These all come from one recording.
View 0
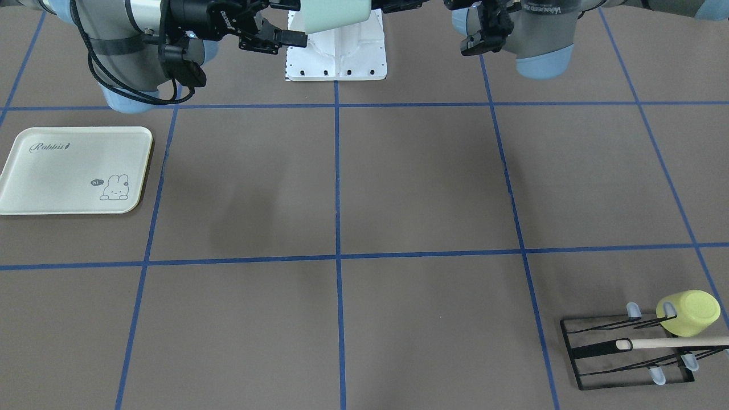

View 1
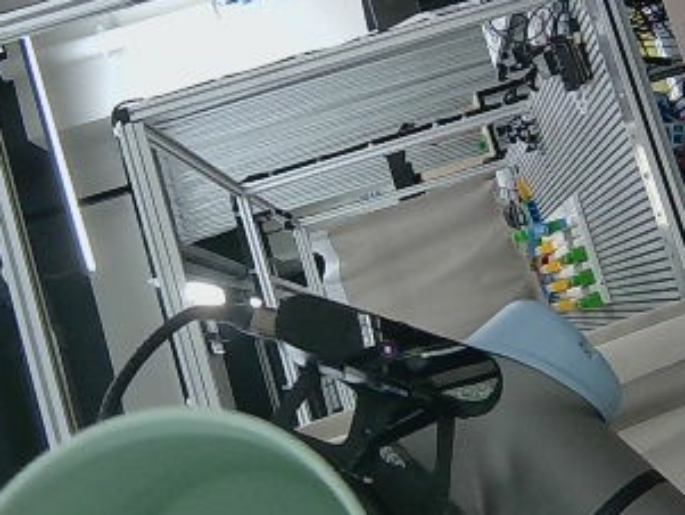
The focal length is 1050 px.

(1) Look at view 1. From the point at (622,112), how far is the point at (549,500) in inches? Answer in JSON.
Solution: {"result_in": 64.4}
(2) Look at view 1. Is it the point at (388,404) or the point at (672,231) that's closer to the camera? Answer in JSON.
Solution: {"result": "point at (388,404)"}
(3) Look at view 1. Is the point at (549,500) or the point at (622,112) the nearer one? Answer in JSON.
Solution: {"result": "point at (549,500)"}
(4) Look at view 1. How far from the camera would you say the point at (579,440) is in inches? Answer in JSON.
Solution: {"result_in": 18.5}
